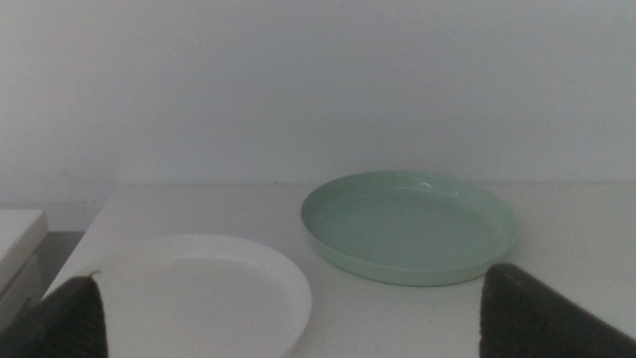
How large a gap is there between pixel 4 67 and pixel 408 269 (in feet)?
1.486

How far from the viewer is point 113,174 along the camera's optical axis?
673mm

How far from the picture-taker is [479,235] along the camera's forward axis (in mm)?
580

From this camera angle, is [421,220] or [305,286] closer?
[305,286]

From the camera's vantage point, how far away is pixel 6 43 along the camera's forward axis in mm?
607

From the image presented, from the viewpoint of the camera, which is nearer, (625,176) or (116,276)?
(116,276)

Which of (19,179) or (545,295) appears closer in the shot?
(545,295)

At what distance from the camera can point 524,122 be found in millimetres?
652

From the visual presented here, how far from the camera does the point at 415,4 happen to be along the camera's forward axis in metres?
0.601

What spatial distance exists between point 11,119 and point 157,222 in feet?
0.664

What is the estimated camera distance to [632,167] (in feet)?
2.205

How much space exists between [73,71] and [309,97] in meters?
0.246

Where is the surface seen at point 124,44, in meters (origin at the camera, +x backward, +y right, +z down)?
(-0.611, -0.195, -0.136)

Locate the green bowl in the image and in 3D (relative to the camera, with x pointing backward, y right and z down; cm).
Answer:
[410,228], at (-59.3, 8.6, 4.7)

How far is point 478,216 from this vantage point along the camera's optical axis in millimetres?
613

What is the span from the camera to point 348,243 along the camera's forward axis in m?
0.567

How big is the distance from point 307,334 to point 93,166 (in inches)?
13.61

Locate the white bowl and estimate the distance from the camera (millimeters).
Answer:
(190,313), 468 millimeters

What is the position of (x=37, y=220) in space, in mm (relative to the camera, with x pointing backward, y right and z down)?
(-615, -286, 43)
